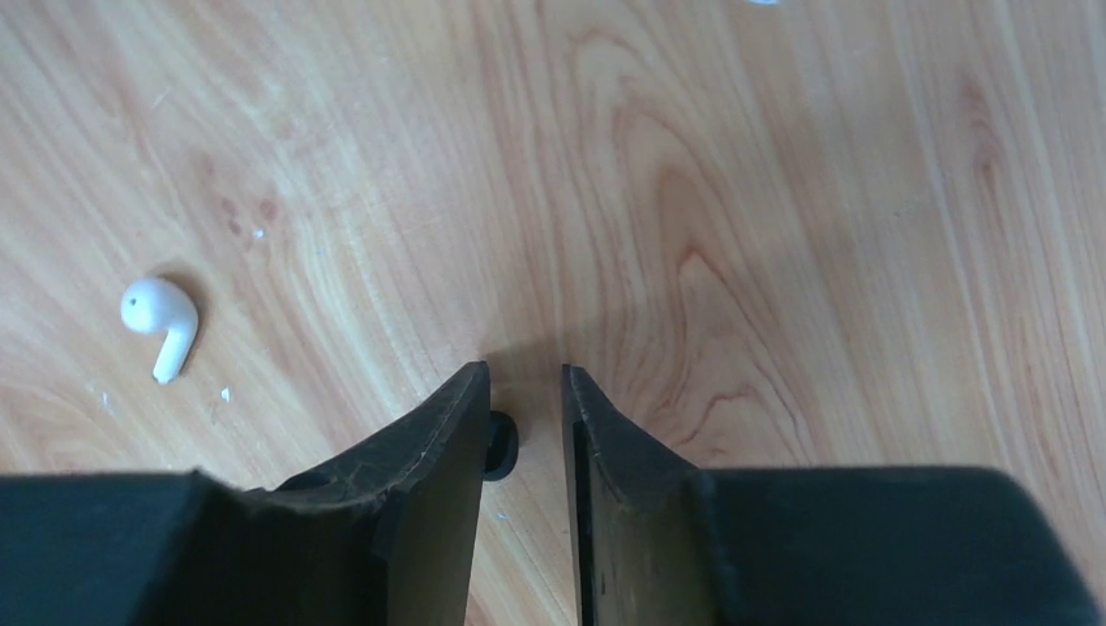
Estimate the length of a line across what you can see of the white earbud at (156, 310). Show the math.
True size ≈ 2.5 cm
Opposite edges: (140, 279), (184, 360)
Apparent size = sqrt((184 - 140)^2 + (360 - 279)^2) = 92 px
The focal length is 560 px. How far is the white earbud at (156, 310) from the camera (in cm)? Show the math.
Depth = focal length * true size / apparent size = 560 * 2.5 / 92 = 15.2 cm
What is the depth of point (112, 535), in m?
0.03
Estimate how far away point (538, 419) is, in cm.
15.6
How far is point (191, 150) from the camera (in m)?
0.14
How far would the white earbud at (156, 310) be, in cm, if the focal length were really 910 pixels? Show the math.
Depth = focal length * true size / apparent size = 910 * 2.5 / 92 = 24.7 cm
